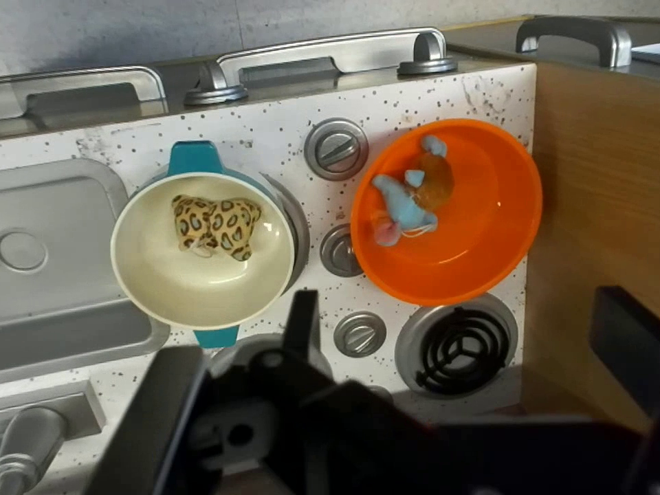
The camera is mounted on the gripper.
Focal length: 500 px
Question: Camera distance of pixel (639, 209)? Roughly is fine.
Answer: It's roughly 31 cm from the lens.

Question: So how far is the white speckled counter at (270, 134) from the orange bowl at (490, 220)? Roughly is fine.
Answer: Roughly 21 cm in a straight line.

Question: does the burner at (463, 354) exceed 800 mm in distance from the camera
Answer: no

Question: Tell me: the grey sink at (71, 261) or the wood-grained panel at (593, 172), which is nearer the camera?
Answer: Going with the wood-grained panel.

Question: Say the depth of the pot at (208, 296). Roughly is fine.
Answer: Its depth is about 43 cm.

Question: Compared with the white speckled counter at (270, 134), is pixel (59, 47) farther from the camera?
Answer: yes

